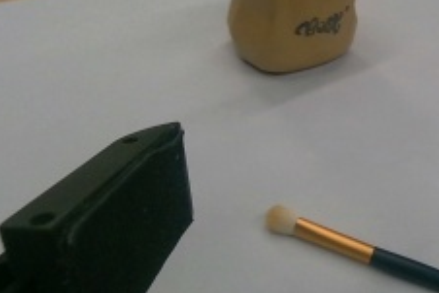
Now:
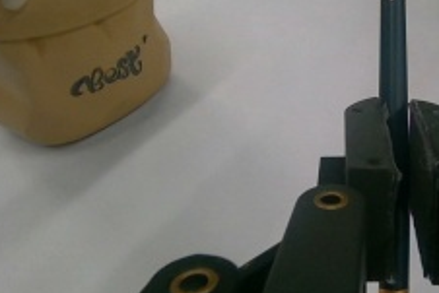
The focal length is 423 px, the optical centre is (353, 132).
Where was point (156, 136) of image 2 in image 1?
[334, 83]
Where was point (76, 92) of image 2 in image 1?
[298, 31]
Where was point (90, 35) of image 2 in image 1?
out of view
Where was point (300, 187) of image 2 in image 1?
out of view
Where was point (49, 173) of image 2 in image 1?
[261, 88]
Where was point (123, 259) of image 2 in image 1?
[304, 146]
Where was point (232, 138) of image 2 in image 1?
[389, 95]
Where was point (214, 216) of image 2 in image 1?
[371, 138]
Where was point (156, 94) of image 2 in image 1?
[337, 58]
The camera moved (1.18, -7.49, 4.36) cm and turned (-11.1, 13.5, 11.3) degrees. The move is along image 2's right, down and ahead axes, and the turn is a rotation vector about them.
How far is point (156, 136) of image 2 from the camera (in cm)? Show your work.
Match in image 1: (334, 83)
Lens distortion: small
With the camera's turn undone = (334, 83) rotated by (11.1, -13.5, -11.3) degrees = (210, 9)
Parallax in y = 9 - 136 = -127 px
Pixels from centre = 9 - 132 = -123 px
Depth = (focal length * move down - pixels from centre * move ahead) / parallax = (423 * (-7.49) - (-123) * 4.36) / (-127) = (-3168.27 - (-536.28)) / (-127) = -2631.99 / (-127) = 20.7 cm
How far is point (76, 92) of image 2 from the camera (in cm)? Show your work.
Match in image 1: (298, 31)
Lens distortion: small
With the camera's turn undone = (298, 31) rotated by (11.1, -13.5, -11.3) degrees = (153, -46)
Parallax in y = -46 - 92 = -138 px
Pixels from centre = -46 - 132 = -178 px
Depth = (focal length * move down - pixels from centre * move ahead) / parallax = (423 * (-7.49) - (-178) * 4.36) / (-138) = (-3168.27 - (-776.08)) / (-138) = -2392.19 / (-138) = 17.3 cm
